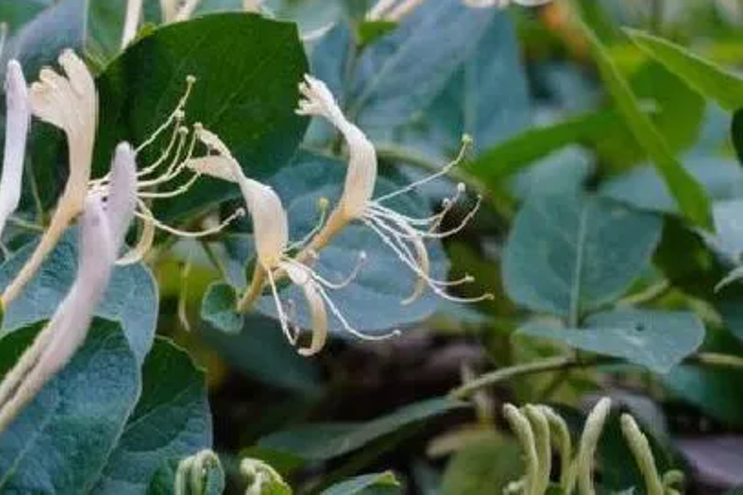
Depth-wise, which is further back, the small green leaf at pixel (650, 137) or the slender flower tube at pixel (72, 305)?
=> the small green leaf
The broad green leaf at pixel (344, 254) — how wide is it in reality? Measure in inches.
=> 1.2 inches
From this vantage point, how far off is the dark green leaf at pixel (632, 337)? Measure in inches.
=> 14.6 inches
